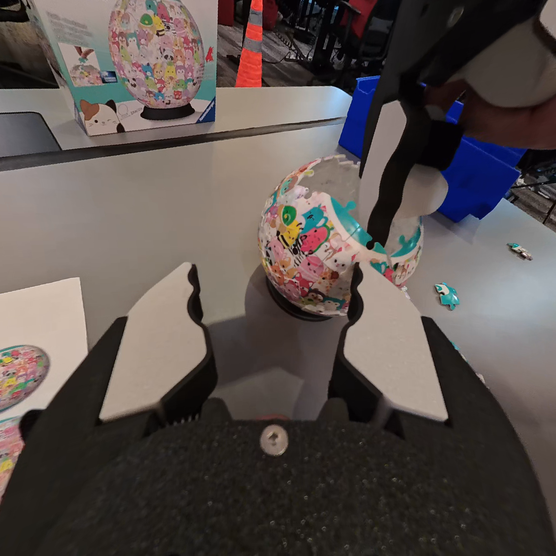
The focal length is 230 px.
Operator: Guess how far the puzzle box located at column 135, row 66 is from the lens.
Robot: 28 centimetres.
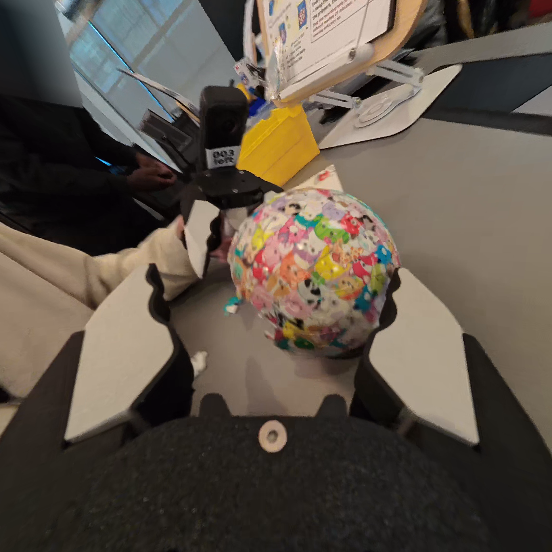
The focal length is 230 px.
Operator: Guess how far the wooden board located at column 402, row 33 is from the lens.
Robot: 26 centimetres.
